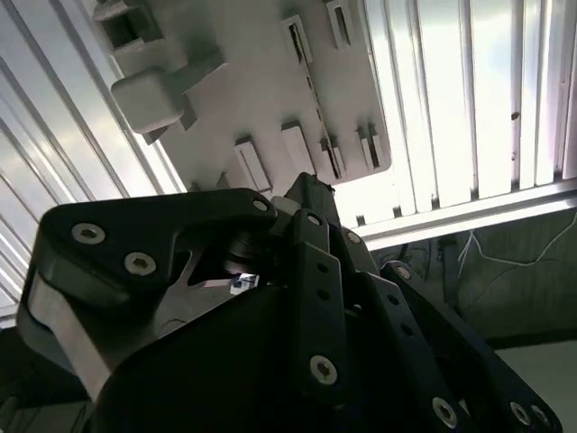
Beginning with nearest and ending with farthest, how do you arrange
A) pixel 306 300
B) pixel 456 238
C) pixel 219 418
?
pixel 219 418 → pixel 306 300 → pixel 456 238

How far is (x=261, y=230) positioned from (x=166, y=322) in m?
0.044

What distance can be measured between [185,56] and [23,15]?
0.139m

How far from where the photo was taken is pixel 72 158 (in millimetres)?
367

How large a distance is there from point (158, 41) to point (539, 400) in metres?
0.327

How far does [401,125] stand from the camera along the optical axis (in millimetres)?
335

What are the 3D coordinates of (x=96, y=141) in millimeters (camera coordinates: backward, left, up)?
(-358, 193, 73)

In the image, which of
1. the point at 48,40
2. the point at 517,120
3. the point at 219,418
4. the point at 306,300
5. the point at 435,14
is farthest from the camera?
the point at 517,120

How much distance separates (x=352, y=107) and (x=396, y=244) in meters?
0.167

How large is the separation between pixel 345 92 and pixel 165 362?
29.5 cm

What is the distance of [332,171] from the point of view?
0.332m

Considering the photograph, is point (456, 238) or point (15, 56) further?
point (456, 238)

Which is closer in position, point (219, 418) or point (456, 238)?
point (219, 418)

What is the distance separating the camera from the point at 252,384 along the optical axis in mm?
65

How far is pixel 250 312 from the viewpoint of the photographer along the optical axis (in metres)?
0.081

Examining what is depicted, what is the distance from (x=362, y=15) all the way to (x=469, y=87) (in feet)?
0.376

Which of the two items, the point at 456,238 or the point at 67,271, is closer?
the point at 67,271

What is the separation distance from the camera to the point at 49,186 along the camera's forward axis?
0.388 metres

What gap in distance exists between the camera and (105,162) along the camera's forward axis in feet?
1.212

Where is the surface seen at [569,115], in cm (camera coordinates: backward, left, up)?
(-32.2, -25.7, 9.0)

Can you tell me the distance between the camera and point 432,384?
72 mm

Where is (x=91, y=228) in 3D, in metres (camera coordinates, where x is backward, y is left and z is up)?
(-0.076, 0.042, -0.003)

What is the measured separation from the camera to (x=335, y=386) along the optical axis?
64 millimetres
